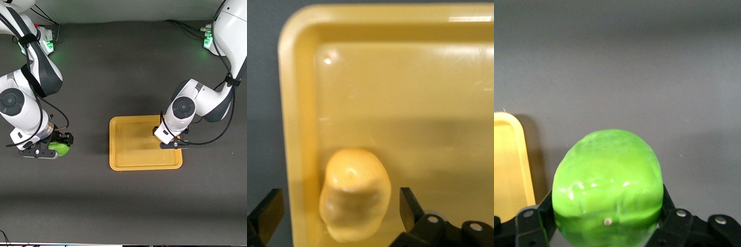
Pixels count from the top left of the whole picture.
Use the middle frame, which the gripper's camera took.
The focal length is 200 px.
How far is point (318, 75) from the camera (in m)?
0.202
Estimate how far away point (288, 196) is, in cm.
23.5
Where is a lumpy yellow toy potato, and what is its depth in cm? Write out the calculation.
Location: (354, 194)
Edges: (322, 189), (388, 204)
Apparent size = sqrt((388 - 322)^2 + (204 - 189)^2) = 68 px
Physical size ≈ 6.8 cm
Depth = focal length * physical size / apparent size = 200 * 6.8 / 68 = 20.0 cm
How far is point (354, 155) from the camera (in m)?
0.192
